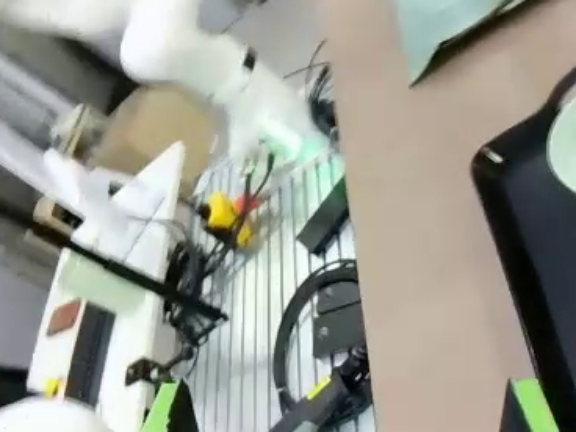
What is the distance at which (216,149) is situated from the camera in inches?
123.09

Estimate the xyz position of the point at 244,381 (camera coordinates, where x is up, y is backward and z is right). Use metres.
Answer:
(-0.252, -0.845, -0.069)

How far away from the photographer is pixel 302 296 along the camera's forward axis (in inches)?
32.93

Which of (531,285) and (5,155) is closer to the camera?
(531,285)

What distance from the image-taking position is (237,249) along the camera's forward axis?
1050 millimetres

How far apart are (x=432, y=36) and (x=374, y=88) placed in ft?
0.35

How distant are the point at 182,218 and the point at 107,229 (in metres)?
0.22

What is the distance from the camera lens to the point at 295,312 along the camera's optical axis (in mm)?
834

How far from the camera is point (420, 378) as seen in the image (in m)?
0.46

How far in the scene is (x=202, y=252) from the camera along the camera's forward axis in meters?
1.05

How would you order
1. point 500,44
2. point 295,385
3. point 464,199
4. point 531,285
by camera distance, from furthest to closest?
point 295,385 → point 500,44 → point 464,199 → point 531,285

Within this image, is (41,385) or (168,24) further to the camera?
(41,385)

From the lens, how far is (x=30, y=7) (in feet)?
2.65

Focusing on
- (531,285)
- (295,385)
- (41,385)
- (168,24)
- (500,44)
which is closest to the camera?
(531,285)

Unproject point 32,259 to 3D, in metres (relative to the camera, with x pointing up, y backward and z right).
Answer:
(-0.240, -3.133, -1.523)

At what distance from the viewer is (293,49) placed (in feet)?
10.26

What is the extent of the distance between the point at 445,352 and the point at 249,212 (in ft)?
2.10

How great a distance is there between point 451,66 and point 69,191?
0.72 m

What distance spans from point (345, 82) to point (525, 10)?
0.28 meters

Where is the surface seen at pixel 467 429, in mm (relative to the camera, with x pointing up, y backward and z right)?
(-164, -399, 136)

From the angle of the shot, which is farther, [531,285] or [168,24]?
[168,24]

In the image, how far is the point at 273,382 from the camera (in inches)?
31.49

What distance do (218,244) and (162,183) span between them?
349 millimetres
